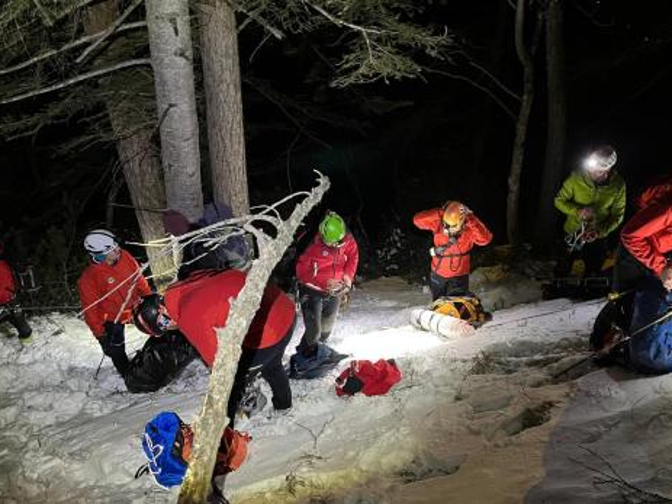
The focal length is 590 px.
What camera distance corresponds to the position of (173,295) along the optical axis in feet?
16.3

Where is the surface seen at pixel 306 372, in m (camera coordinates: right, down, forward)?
(-0.32, 1.33, 6.56)

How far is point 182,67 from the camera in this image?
23.2ft

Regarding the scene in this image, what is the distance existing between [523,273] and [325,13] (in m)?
6.11

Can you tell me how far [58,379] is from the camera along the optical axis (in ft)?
24.2

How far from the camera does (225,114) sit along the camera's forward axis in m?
7.51

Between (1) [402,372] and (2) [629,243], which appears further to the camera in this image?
(1) [402,372]

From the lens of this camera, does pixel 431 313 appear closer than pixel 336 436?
No

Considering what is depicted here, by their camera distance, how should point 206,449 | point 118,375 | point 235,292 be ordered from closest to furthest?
1. point 206,449
2. point 235,292
3. point 118,375

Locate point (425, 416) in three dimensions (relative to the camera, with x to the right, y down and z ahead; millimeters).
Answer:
(763, 1387, 4979)

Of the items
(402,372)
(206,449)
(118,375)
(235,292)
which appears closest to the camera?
(206,449)

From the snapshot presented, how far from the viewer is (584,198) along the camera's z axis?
25.8 feet

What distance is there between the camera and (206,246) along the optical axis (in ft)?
17.1

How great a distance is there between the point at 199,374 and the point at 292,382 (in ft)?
4.26

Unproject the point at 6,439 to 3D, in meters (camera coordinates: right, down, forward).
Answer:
(-3.39, 1.93, 6.26)

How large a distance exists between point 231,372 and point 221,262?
1.57 metres

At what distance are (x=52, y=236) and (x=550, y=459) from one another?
421 inches

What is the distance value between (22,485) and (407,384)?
11.9ft

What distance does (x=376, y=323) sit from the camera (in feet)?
29.1

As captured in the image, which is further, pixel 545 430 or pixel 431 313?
pixel 431 313

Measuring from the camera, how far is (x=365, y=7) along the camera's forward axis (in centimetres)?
760

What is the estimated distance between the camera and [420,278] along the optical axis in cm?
1254

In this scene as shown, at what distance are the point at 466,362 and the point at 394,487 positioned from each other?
2211mm
